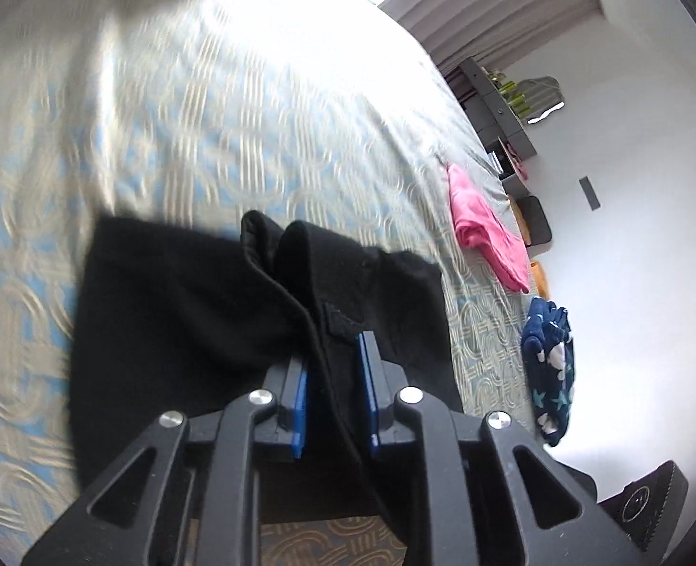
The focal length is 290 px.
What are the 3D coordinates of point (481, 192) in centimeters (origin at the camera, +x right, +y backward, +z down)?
(31.5, -61.5, -20.8)

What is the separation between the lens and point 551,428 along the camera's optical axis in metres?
0.48

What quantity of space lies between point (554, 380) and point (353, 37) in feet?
2.85

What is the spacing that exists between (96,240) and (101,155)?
6.9 centimetres

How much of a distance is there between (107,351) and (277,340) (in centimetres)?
10.1

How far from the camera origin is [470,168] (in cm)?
62.7

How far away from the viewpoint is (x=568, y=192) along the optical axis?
169.5 centimetres

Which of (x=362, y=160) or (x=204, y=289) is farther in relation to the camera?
(x=362, y=160)

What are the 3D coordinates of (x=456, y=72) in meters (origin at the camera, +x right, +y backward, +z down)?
(1.028, -2.040, -1.907)

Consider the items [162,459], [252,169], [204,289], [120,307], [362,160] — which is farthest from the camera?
[362,160]

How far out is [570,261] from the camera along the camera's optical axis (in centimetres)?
170.1

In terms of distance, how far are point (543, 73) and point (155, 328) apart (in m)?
3.09

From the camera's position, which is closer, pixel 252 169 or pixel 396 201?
pixel 252 169

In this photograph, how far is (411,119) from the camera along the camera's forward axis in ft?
1.59

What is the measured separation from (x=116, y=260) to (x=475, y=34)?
2816 millimetres

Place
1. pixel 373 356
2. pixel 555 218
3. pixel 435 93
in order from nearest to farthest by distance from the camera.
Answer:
pixel 373 356
pixel 435 93
pixel 555 218

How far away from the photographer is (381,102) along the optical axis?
42.8cm

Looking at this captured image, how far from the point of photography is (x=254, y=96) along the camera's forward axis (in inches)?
9.78

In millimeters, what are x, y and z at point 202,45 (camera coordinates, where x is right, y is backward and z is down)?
(-163, -219, -269)

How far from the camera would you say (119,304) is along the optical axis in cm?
12.6

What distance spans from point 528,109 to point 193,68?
2.65 meters

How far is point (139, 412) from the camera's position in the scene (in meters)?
0.11

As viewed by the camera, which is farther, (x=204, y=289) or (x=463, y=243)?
(x=463, y=243)
